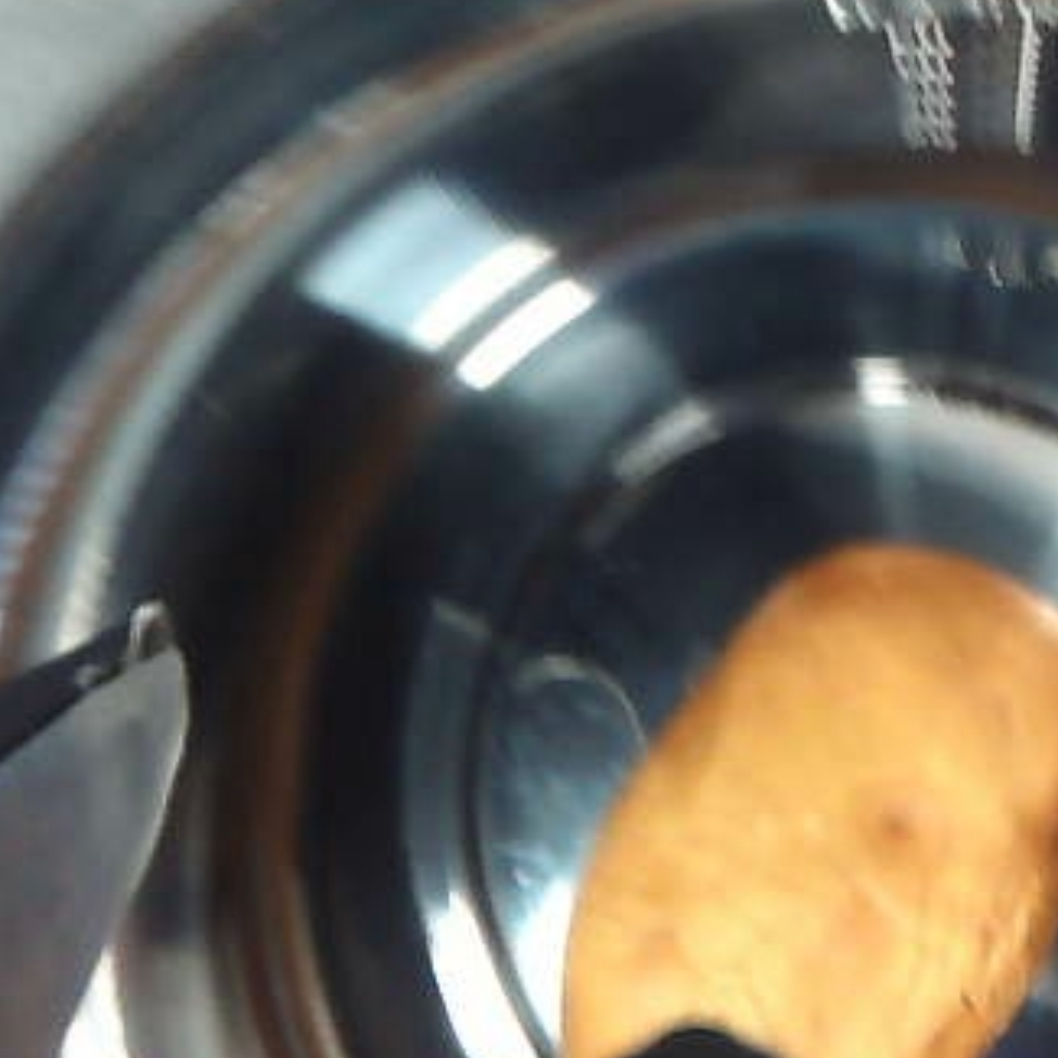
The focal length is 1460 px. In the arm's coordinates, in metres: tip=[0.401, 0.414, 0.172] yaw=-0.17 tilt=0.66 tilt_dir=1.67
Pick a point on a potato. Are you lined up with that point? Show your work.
Potato: at (861, 812)
Spot straight below the gripper: (750, 678)
Gap right in the image ~ 0.014 m
Gap up in the image ~ -0.015 m
Image right, in the arm's axes = (cos(yaw), sin(yaw)) = (cos(-0.17), sin(-0.17)) = (0.986, -0.169)
Image up, in the arm's axes = (-sin(yaw), cos(yaw)) = (0.169, 0.986)
Move = gap right * image right + gap up * image up = 0.014 * (0.986, -0.169) + (-0.015) * (0.169, 0.986) = (0.011, -0.017) m
Goal = tip + move = (0.401, 0.414) + (0.011, -0.017) = (0.412, 0.397) m
Length of the move = sqrt(0.011**2 + (-0.017)**2) = 0.02025 m
Lined up (within 0.02 m)? 0.02025 >= 0.02, so no
